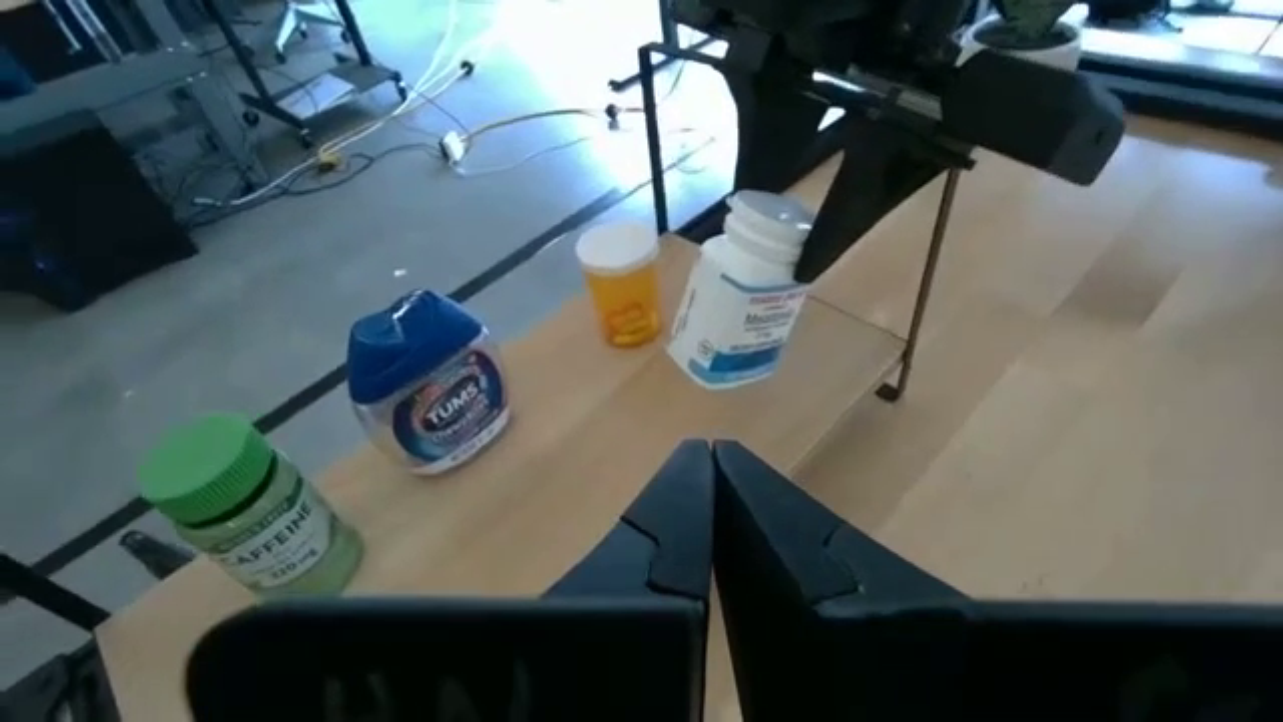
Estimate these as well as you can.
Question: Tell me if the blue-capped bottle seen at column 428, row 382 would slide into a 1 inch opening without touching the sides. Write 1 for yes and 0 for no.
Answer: 0

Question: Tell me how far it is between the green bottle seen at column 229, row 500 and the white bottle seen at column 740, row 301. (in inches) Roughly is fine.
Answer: approx 8 inches

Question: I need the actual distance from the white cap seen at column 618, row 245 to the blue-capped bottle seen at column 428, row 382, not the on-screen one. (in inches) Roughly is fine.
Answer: It comes to 5 inches.

